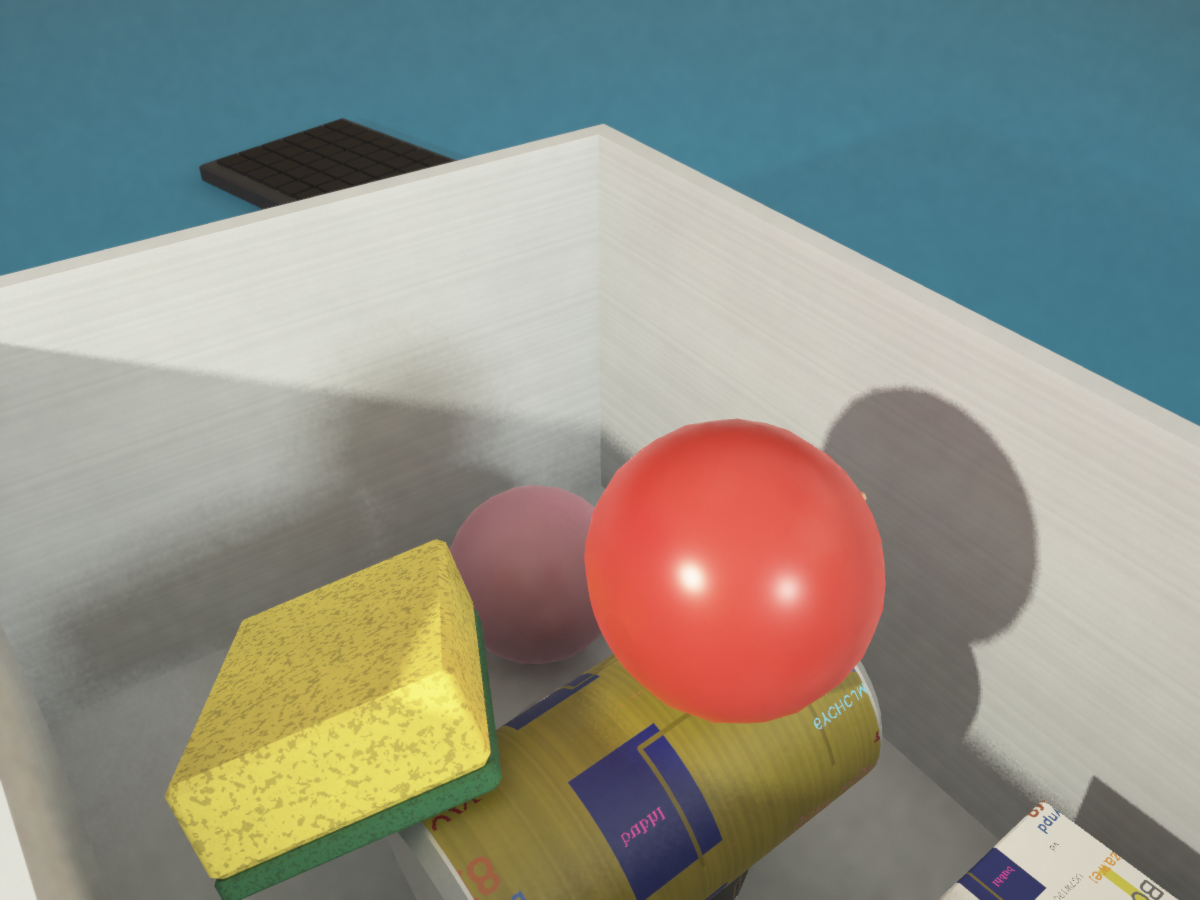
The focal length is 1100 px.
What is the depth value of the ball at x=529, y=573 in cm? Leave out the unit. 38.1
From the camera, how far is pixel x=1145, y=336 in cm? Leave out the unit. 62.2
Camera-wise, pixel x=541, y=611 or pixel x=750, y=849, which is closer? pixel x=750, y=849
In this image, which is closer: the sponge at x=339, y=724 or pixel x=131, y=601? sponge at x=339, y=724
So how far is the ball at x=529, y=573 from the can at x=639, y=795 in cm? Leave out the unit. 13.1
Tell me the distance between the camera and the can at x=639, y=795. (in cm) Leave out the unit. 26.0
